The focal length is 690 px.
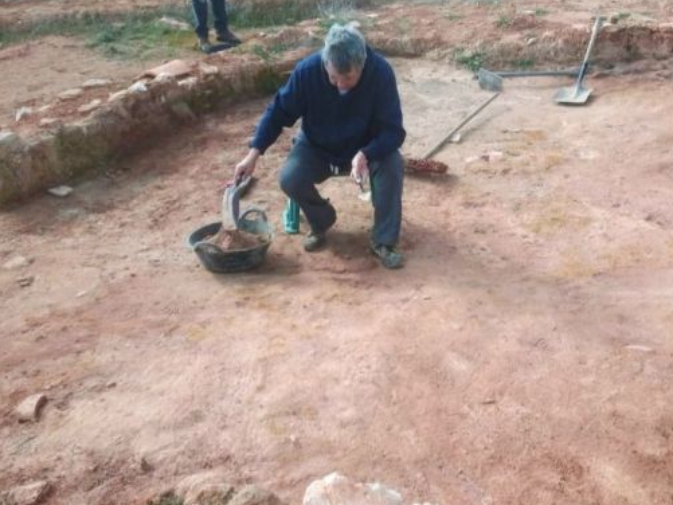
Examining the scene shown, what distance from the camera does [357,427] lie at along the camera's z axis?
287 cm

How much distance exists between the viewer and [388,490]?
2.23 metres

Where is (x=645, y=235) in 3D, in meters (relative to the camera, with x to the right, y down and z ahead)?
(1.91, -0.10, 4.14)

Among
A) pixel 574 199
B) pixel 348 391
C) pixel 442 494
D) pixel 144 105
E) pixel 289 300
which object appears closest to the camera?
pixel 442 494

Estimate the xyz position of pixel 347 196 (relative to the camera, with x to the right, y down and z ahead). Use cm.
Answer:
(8, -41, 511)

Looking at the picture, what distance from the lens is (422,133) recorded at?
6114 millimetres

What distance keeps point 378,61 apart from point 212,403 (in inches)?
83.0

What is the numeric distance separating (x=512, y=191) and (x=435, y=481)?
9.31 ft

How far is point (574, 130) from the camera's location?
230 inches

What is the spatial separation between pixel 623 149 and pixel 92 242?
3.99 meters

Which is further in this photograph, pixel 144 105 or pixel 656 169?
pixel 144 105

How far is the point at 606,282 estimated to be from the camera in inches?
147

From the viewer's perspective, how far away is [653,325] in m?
3.32

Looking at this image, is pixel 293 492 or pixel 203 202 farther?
pixel 203 202

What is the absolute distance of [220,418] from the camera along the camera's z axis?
2.99 meters

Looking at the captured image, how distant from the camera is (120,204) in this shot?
5.14 m

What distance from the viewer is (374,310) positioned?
370cm

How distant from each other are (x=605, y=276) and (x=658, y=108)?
2930 millimetres

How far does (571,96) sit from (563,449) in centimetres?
466

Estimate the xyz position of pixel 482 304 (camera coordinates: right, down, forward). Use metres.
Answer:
(0.78, 0.28, 3.66)

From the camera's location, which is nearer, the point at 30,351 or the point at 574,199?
the point at 30,351

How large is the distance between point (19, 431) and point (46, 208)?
95.3 inches

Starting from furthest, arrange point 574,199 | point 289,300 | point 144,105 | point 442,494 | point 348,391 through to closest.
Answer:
point 144,105 > point 574,199 > point 289,300 > point 348,391 > point 442,494
